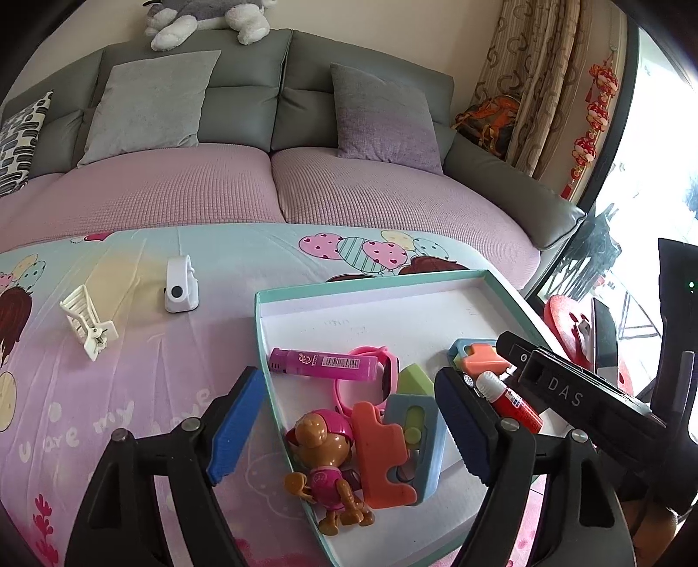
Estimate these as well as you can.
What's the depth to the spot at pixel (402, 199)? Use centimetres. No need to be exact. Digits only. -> 53
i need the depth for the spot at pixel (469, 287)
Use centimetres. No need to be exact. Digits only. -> 33
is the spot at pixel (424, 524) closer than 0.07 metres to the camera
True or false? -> False.
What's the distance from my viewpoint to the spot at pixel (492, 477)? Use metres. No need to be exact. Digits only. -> 0.05
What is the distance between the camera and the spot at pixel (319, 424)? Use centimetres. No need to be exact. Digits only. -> 14
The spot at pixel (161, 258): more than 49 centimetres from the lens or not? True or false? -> False.
